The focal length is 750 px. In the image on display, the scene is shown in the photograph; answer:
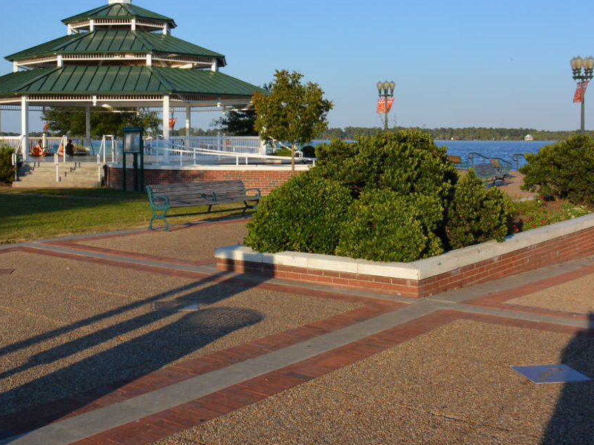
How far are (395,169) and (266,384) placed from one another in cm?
498

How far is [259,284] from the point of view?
8.97 metres

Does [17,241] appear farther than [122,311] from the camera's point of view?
Yes

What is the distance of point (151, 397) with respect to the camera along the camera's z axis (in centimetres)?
506

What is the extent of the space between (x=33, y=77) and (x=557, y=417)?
29.9 metres

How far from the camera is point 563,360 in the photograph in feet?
19.6

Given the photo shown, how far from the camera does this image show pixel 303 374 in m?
5.56

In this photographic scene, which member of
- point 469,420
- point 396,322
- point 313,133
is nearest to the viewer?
point 469,420

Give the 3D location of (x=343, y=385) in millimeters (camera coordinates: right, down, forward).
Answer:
(334, 1162, 5311)

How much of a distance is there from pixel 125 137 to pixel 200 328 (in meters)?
19.2

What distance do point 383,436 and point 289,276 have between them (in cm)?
488

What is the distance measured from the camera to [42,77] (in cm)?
2993

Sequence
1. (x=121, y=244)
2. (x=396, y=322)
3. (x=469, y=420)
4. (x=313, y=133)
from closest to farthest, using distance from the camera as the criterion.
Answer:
(x=469, y=420), (x=396, y=322), (x=121, y=244), (x=313, y=133)

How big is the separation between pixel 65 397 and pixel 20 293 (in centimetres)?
373

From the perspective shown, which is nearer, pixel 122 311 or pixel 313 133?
pixel 122 311

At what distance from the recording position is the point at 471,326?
703 cm

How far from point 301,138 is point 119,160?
7.25 meters

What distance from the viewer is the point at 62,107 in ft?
105

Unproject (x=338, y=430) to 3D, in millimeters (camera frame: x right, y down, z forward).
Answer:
(249, 1253, 4493)

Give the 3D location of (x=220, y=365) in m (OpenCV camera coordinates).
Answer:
(-0.59, 1.11, 5.79)

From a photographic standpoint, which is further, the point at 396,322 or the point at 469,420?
the point at 396,322

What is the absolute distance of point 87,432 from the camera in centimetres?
444

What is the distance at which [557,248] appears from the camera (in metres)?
11.1
